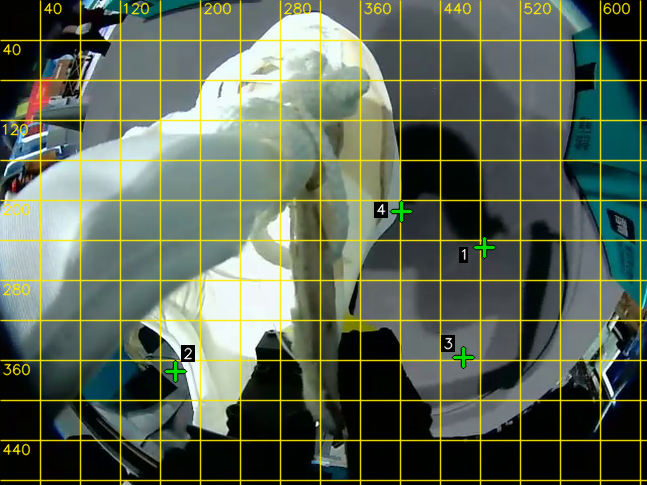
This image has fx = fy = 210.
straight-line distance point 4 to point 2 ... 124 centimetres
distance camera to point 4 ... 18 centimetres
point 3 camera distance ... 22 centimetres
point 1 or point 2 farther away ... Point 2
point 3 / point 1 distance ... 17 centimetres
